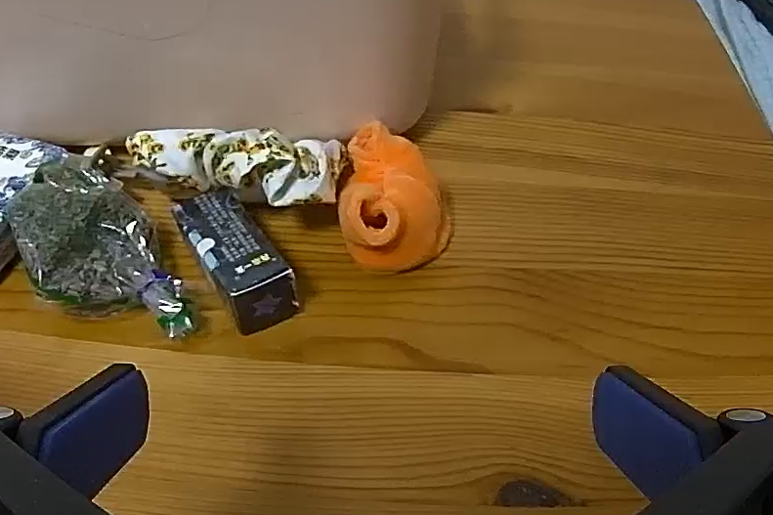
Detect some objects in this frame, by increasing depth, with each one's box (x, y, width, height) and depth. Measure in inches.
1. small black box: [172, 189, 127, 145], 9.2 in
2. clear bag of herbs: [7, 155, 188, 183], 9.7 in
3. orange scrunchie: [338, 121, 113, 151], 10.0 in

